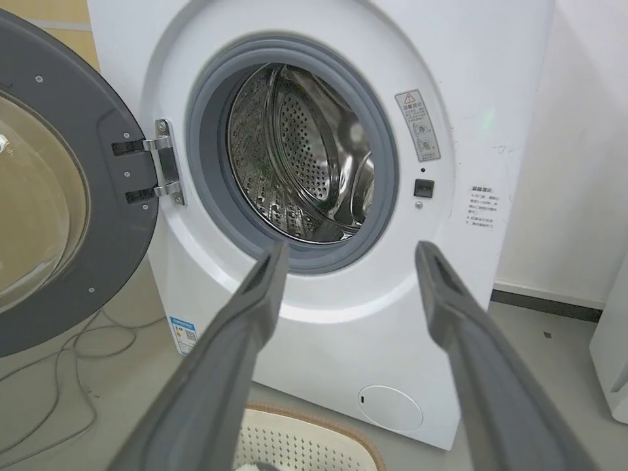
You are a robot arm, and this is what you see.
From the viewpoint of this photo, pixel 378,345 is 49 cm away.
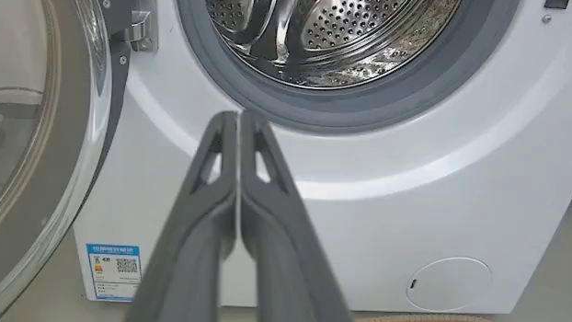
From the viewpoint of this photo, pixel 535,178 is 55 cm away.
